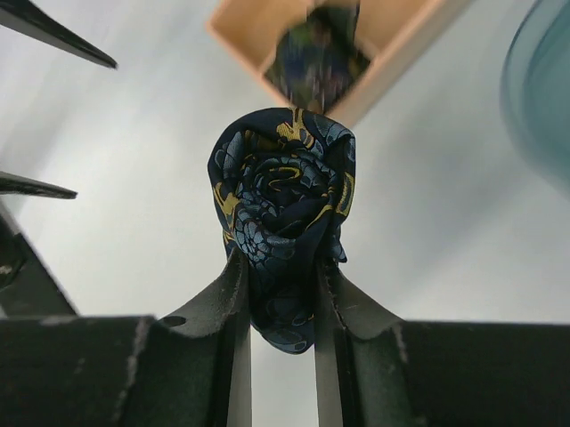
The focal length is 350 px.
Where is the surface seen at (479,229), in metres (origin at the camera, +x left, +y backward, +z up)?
(-0.169, -0.300, -0.020)

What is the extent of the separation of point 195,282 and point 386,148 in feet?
0.85

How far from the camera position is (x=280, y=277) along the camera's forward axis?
4.81 inches

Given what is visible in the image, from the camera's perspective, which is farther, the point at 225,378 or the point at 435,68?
the point at 435,68

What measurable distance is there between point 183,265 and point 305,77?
0.26 m

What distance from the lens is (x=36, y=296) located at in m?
0.50

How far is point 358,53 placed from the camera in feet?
0.92

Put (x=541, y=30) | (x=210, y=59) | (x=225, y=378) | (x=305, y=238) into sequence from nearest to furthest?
1. (x=225, y=378)
2. (x=305, y=238)
3. (x=541, y=30)
4. (x=210, y=59)

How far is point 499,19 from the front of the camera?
29.2cm

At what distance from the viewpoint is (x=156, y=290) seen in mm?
431

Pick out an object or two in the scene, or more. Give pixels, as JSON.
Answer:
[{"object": "dark navy rolled tie", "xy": [280, 200]}]

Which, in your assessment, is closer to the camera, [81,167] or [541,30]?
[541,30]

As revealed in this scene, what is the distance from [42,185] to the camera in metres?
0.23

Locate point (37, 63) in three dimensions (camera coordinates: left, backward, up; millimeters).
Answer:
(345, -499, 202)

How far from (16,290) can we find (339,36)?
0.56m

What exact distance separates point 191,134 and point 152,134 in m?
0.06

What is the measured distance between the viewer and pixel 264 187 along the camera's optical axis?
13.3cm

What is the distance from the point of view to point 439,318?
313 mm
